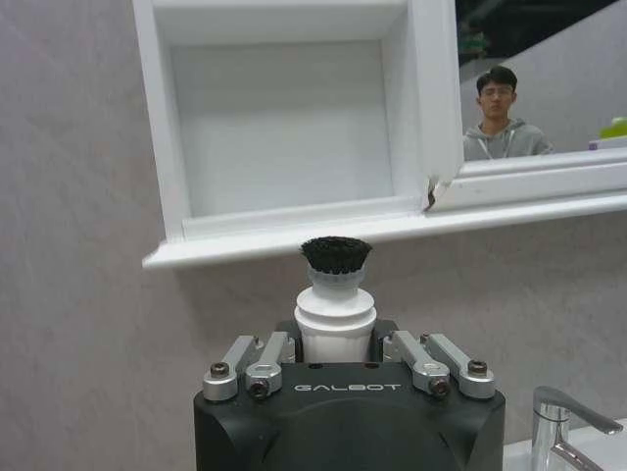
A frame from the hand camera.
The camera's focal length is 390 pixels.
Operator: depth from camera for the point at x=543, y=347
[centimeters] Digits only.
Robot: 60.2
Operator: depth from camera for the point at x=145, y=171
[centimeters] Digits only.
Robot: 48.7
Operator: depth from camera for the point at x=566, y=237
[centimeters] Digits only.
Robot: 59.1
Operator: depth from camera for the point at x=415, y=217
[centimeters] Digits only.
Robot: 44.0
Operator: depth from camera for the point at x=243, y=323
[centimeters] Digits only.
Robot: 51.8
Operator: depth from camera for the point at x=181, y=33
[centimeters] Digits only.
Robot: 42.7
